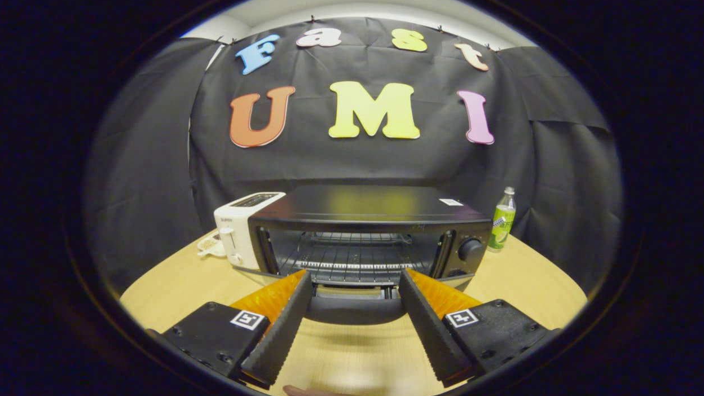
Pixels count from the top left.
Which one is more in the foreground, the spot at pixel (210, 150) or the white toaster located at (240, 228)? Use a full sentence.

From the camera's viewpoint, the closer of the spot at pixel (210, 150) and the white toaster located at (240, 228) is the white toaster located at (240, 228).

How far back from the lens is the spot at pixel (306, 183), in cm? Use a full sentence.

The spot at pixel (306, 183) appears at a camera distance of 64.5 cm.

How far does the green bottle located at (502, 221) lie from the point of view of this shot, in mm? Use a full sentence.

The range from the camera to the green bottle located at (502, 221) is 346 mm.

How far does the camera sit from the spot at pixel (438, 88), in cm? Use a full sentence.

The spot at pixel (438, 88) is at a depth of 57.7 cm.

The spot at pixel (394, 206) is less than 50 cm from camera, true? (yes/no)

yes

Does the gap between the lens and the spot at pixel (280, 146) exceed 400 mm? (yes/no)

yes

